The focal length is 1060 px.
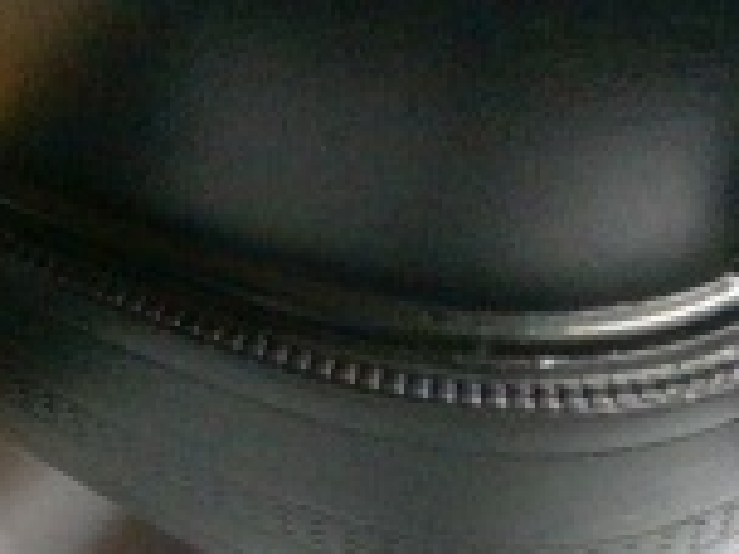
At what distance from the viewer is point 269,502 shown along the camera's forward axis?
81 mm

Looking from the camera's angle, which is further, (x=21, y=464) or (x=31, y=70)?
(x=21, y=464)

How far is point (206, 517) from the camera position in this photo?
0.09 meters

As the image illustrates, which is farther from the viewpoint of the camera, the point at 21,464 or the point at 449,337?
the point at 21,464

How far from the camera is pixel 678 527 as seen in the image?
81 mm

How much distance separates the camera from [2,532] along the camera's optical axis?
0.13m

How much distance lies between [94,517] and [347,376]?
7.4 cm

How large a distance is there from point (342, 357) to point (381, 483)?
0.01 m

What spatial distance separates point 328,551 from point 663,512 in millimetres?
25

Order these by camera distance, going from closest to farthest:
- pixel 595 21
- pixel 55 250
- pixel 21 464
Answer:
pixel 595 21 → pixel 55 250 → pixel 21 464

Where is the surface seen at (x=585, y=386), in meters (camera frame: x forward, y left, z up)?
(0.069, -0.014, -0.007)

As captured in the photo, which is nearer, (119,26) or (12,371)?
(119,26)

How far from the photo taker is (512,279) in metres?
0.07

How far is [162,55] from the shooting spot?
0.198 ft

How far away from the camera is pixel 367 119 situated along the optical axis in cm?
5.9

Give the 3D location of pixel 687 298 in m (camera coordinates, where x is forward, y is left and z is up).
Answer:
(0.071, -0.021, -0.001)

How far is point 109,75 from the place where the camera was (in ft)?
0.21

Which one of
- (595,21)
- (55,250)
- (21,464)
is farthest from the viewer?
(21,464)

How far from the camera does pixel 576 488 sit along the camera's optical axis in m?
0.07

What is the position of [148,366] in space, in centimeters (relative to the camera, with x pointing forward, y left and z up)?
(7.6, 1.6, -0.6)

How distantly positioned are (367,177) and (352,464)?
22 millimetres
